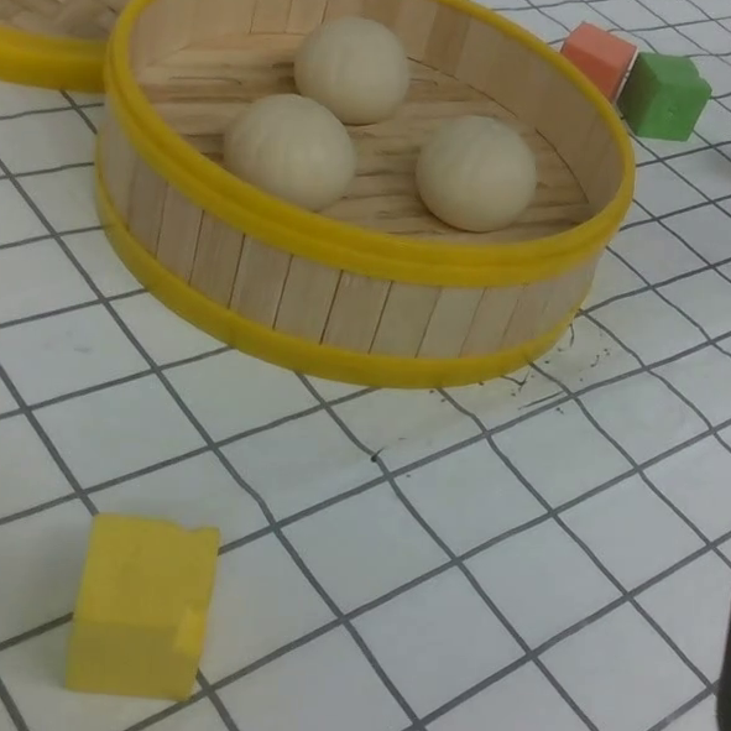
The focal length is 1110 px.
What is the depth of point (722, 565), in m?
0.406
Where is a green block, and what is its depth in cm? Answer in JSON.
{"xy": [663, 97], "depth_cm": 61.6}
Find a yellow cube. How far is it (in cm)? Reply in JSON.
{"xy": [135, 643], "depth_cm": 29.2}
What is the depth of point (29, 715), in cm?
29.8
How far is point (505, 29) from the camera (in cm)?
53.9
